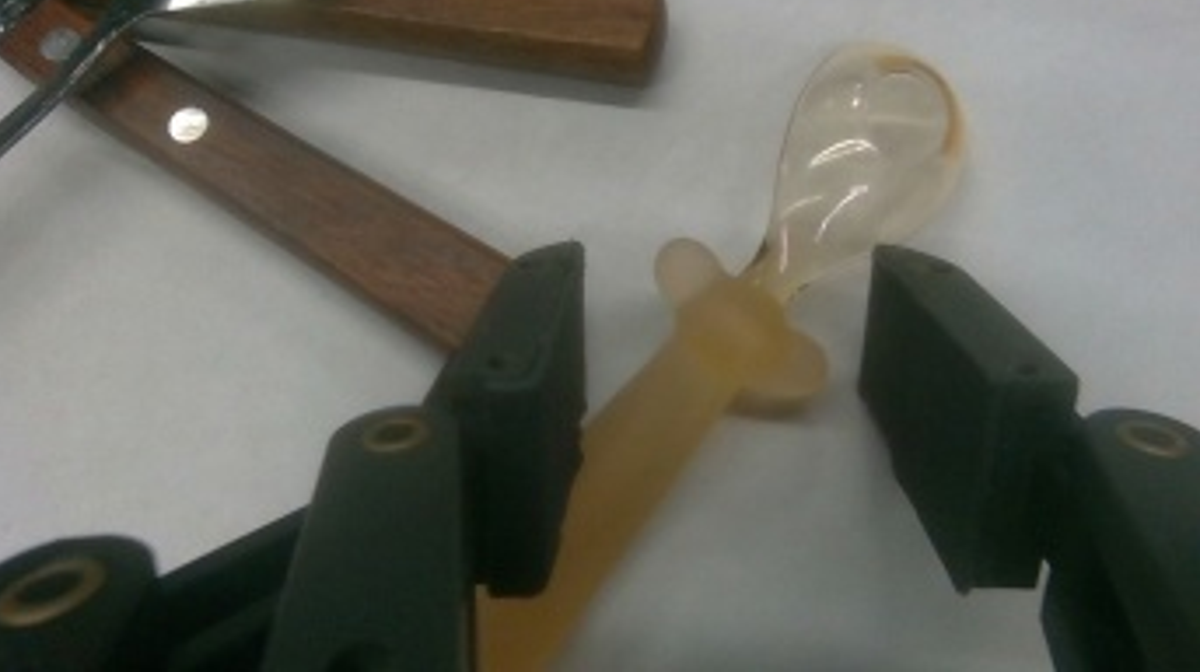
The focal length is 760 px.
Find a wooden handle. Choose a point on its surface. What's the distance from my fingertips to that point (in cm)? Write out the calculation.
Where the fingertips would meet: at (716, 297), depth ≈ 11.2 cm
Wooden handle: at (365, 236), depth ≈ 10.5 cm
Ahead = object depth − fingertip depth = 10.5 − 11.2 = -0.7 cm
Right of the fingertips ≈ -4.9 cm
Down from the fingertips ≈ -0.9 cm
Total distance = √(ahead² + right² + down²) = √((-0.7)² + (-4.9)² + (-0.9)²) = 5.0 cm
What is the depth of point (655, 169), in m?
0.118
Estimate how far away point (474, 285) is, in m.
0.102
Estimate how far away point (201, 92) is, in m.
0.112
